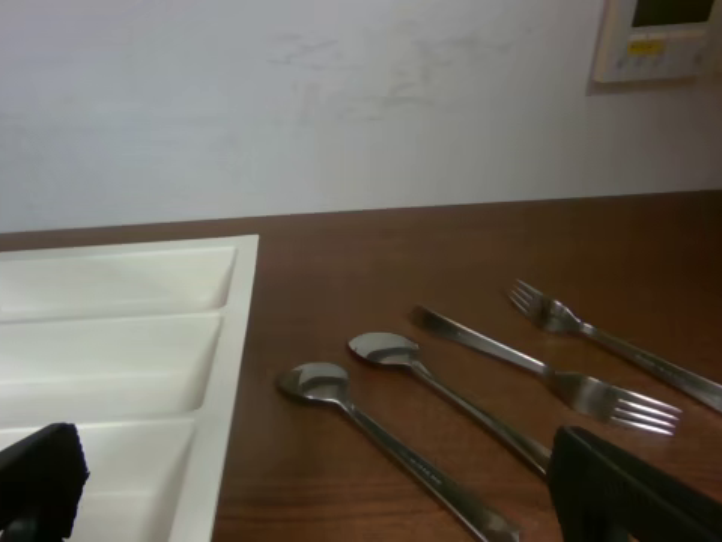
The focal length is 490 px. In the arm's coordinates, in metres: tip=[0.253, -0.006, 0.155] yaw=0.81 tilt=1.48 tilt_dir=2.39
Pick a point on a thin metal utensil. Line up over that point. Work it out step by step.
Thin metal utensil: pixel (620, 407)
Going straight down, the gripper lands: below the picture
Offset right in the picture ≈ 0.192 m
Offset up in the picture ≈ 0.166 m
Picture right, in the arm's axes = (cos(yaw), sin(yaw)) = (cos(0.81), sin(0.81)) = (0.689, 0.724)
Picture up, in the arm's axes = (-sin(yaw), cos(yaw)) = (-0.724, 0.689)
Move = offset right × picture right + offset up × picture up = 0.192 × (0.689, 0.724) + 0.166 × (-0.724, 0.689) = (0.012, 0.253) m
Goal = tip + move = (0.253, -0.006) + (0.012, 0.253) = (0.265, 0.247) m
Distance to move = √(0.012² + 0.253²) = 0.253 m
Lined up to begin with (within 0.02 m)? 0.253 ≥ 0.02, so no
